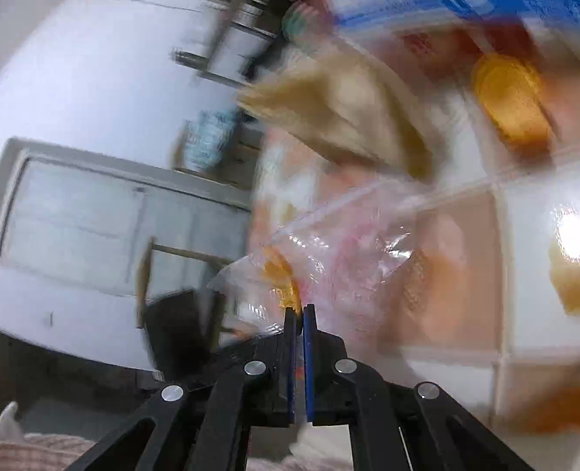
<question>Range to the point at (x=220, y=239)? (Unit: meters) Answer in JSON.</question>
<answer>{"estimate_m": 1.931}</answer>
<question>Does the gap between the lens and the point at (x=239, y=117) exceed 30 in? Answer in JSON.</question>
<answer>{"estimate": true}</answer>
